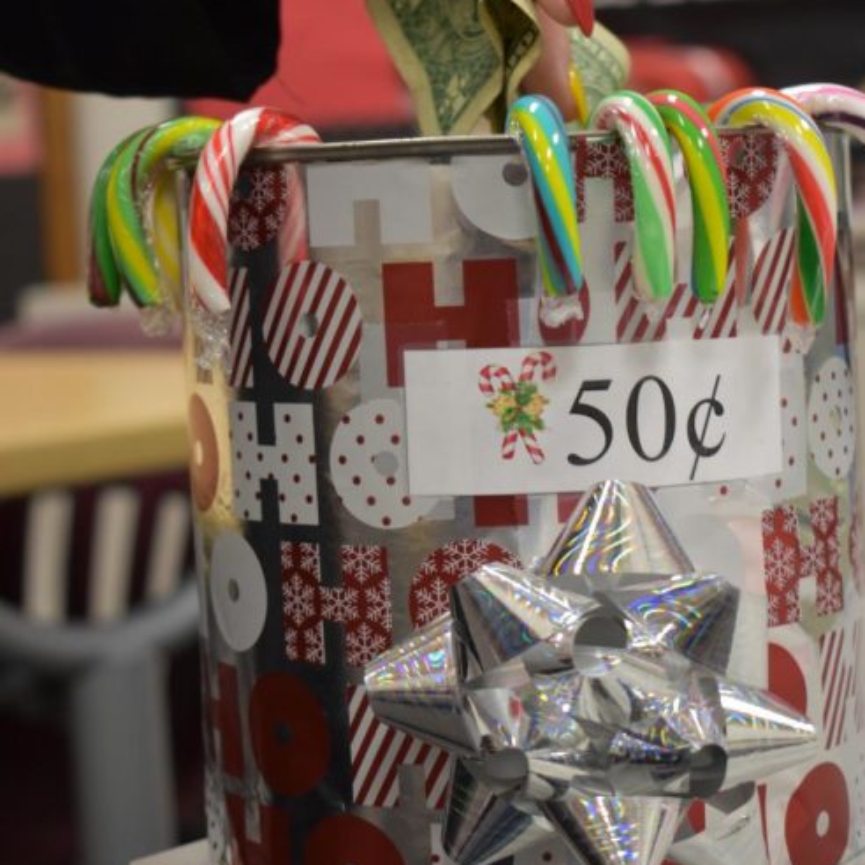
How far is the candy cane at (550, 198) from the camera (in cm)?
93.0
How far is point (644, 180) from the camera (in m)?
0.933
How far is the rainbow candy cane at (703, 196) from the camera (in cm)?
94.8
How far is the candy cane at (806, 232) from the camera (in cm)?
97.1
